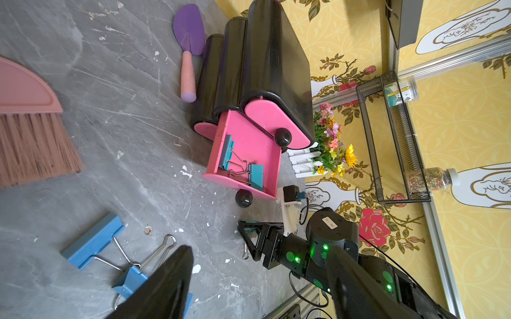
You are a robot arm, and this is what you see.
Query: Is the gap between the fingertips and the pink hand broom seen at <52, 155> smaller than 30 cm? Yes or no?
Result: Yes
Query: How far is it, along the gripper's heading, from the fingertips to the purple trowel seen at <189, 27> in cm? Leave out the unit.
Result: 36.4
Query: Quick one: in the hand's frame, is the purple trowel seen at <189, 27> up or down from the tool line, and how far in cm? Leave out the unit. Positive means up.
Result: 14.1
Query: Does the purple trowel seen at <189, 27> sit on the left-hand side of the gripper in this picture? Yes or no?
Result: Yes
